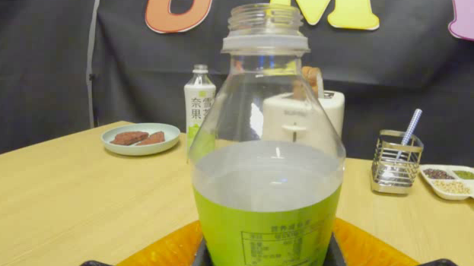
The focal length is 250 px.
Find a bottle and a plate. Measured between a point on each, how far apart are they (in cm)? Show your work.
Bottle: at (268, 149), depth ≈ 8.5 cm
Plate: at (122, 149), depth ≈ 45.4 cm
Offset across the image ≈ 32.0 cm
Depth offset = 45.4 - 8.5 = 36.9 cm
Total distance = √(offset across the image² + depth offset²) = √(32.0² + 36.9²) = 48.8 cm
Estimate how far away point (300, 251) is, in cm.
8.7
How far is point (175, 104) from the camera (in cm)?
73.0
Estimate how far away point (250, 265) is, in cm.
8.6
